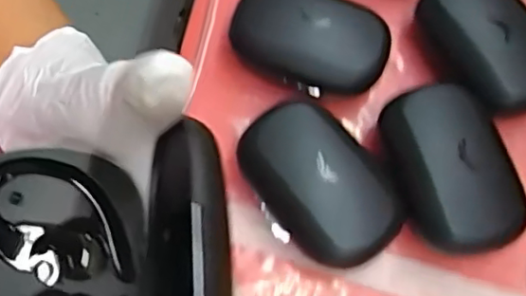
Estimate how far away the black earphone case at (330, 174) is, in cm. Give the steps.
Edge pixels: (252, 121), (382, 251)
Physical size ≈ 9.2 cm
Size in pixels = √((382 - 252)² + (251 - 121)²) = 184 px
Focal length ≈ 590 px
Depth = focal length × physical size / size in pixels = 590 × 9.2 / 184 = 29.5 cm
